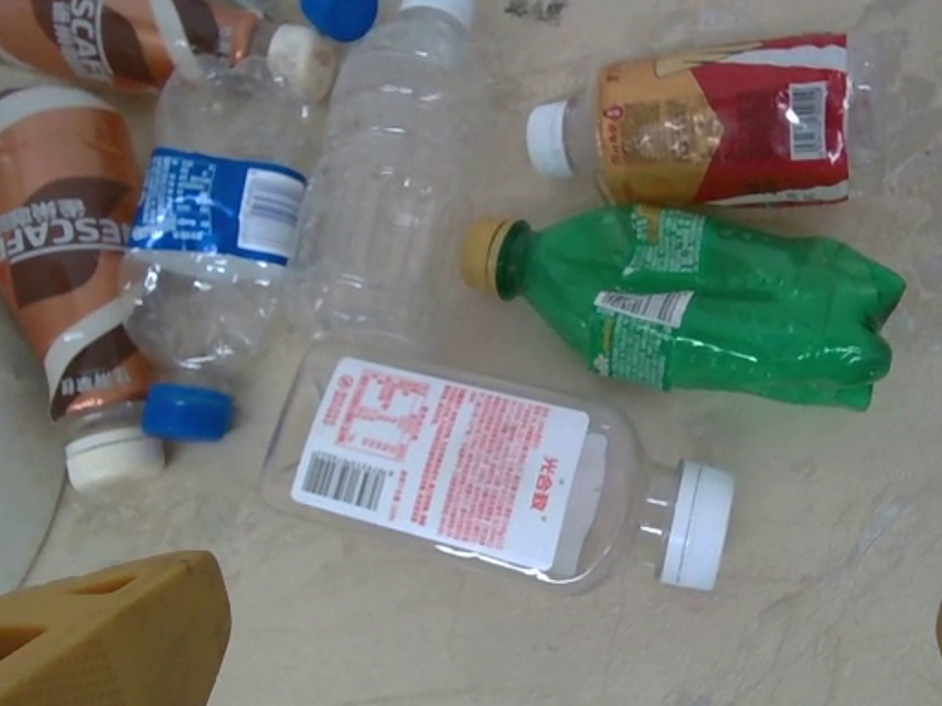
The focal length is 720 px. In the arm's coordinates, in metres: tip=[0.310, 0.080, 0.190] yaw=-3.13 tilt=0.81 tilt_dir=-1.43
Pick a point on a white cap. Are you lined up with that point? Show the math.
White cap: pixel (694, 553)
Where the gripper would land if it went straight down: (654, 584)
Offset right in the picture ≈ 0.015 m
Offset up in the picture ≈ 0.009 m
Picture right, in the arm's axes = (cos(yaw), sin(yaw)) = (cos(-3.13), sin(-3.13)) = (-1.000, -0.012)
Picture up, in the arm's axes = (-sin(yaw), cos(yaw)) = (0.012, -1.000)
Move = offset right × picture right + offset up × picture up = 0.015 × (-1.000, -0.012) + 0.009 × (0.012, -1.000) = (-0.015, -0.009) m
New position = tip + move = (0.310, 0.080) + (-0.015, -0.009) = (0.295, 0.071) m
Length of the move = √((-0.015)² + (-0.009)²) = 0.017 m
Lined up (within 0.02 m)? 0.017 < 0.02, so yes
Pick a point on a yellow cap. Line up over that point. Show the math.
Yellow cap: pixel (485, 233)
Where the gripper would land if it went straight down: (654, 584)
Offset right in the picture ≈ -0.059 m
Offset up in the picture ≈ 0.128 m
Picture right, in the arm's axes = (cos(yaw), sin(yaw)) = (cos(-3.13), sin(-3.13)) = (-1.000, -0.012)
Picture up, in the arm's axes = (-sin(yaw), cos(yaw)) = (0.012, -1.000)
Move = offset right × picture right + offset up × picture up = -0.059 × (-1.000, -0.012) + 0.128 × (0.012, -1.000) = (0.061, -0.127) m
New position = tip + move = (0.310, 0.080) + (0.061, -0.127) = (0.371, -0.047) m
Length of the move = √(0.061² + (-0.127)²) = 0.141 m
Already lined up (within 0.02 m)? 0.141 ≥ 0.02, so no
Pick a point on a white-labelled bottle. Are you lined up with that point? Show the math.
White-labelled bottle: pixel (518, 480)
Where the gripper would land if it went straight down: (654, 584)
Offset right in the picture ≈ -0.040 m
Offset up in the picture ≈ 0.031 m
Picture right, in the arm's axes = (cos(yaw), sin(yaw)) = (cos(-3.13), sin(-3.13)) = (-1.000, -0.012)
Picture up, in the arm's axes = (-sin(yaw), cos(yaw)) = (0.012, -1.000)
Move = offset right × picture right + offset up × picture up = -0.040 × (-1.000, -0.012) + 0.031 × (0.012, -1.000) = (0.040, -0.031) m
New position = tip + move = (0.310, 0.080) + (0.040, -0.031) = (0.350, 0.049) m
Length of the move = √(0.040² + (-0.031)²) = 0.051 m
Lined up (within 0.02 m)? 0.051 ≥ 0.02, so no
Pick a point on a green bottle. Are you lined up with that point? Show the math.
Green bottle: pixel (668, 297)
Where the gripper would land if it went straight down: (654, 584)
Offset right in the picture ≈ 0.011 m
Offset up in the picture ≈ 0.091 m
Picture right, in the arm's axes = (cos(yaw), sin(yaw)) = (cos(-3.13), sin(-3.13)) = (-1.000, -0.012)
Picture up, in the arm's axes = (-sin(yaw), cos(yaw)) = (0.012, -1.000)
Move = offset right × picture right + offset up × picture up = 0.011 × (-1.000, -0.012) + 0.091 × (0.012, -1.000) = (-0.010, -0.091) m
New position = tip + move = (0.310, 0.080) + (-0.010, -0.091) = (0.300, -0.011) m
Length of the move = √((-0.010)² + (-0.091)²) = 0.092 m
Lined up (within 0.02 m)? 0.092 ≥ 0.02, so no
